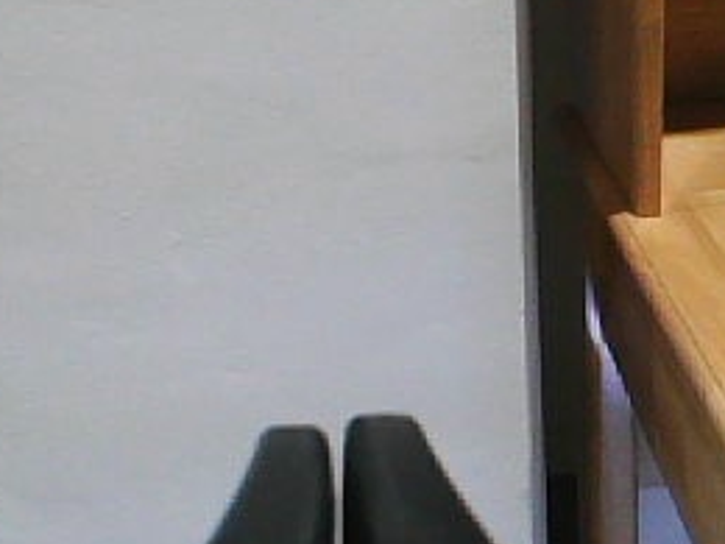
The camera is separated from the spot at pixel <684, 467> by 69 cm.
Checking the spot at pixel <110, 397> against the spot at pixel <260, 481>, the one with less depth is the spot at pixel <260, 481>.
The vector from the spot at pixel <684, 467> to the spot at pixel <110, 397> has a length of 35 cm.
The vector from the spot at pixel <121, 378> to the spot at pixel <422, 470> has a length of 75 cm.
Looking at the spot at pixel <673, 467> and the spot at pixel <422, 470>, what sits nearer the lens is the spot at pixel <422, 470>.
